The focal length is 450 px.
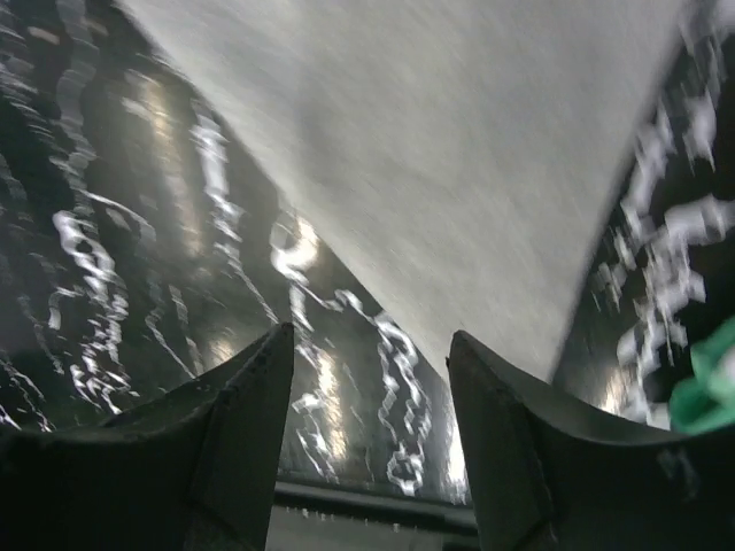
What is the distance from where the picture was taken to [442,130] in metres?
0.18

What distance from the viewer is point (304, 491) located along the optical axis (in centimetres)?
34.0

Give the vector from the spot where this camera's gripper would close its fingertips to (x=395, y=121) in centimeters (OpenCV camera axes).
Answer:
(1.1, -8.5, 3.5)

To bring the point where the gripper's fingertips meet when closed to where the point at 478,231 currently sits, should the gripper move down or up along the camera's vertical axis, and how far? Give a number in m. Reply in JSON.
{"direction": "up", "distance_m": 0.041}

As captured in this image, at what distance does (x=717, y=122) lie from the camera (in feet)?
0.54

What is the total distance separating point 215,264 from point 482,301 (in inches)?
5.65

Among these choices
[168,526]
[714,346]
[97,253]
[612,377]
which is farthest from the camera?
[97,253]

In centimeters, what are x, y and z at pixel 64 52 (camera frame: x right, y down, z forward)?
(-13.9, -10.4, 20.2)

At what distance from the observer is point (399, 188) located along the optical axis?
19.9cm

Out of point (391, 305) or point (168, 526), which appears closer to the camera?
point (168, 526)

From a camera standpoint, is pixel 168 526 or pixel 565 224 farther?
pixel 565 224

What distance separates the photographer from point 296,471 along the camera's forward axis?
0.33 metres

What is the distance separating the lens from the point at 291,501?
347mm

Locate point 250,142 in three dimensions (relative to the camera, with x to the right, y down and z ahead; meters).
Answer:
(-0.054, -0.061, 0.200)

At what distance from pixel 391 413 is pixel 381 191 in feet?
0.47

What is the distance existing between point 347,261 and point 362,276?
0.035ft

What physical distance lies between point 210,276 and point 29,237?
0.382 feet

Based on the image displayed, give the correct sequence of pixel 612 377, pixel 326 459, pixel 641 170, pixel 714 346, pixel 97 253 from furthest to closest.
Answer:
pixel 326 459, pixel 97 253, pixel 612 377, pixel 714 346, pixel 641 170

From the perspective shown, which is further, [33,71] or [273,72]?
[33,71]

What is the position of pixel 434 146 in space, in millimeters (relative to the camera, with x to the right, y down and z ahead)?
(26, -56, 186)

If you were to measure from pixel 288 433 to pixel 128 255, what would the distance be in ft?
0.51

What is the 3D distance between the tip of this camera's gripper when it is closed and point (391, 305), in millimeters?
81

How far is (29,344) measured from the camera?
31.6 cm

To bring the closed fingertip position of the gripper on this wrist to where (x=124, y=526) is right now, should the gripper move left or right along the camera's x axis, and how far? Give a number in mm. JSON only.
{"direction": "left", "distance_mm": 30}

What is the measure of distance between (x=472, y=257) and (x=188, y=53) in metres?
0.15

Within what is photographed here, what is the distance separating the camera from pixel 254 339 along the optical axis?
10.58 inches

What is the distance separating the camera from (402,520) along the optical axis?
13.22 inches
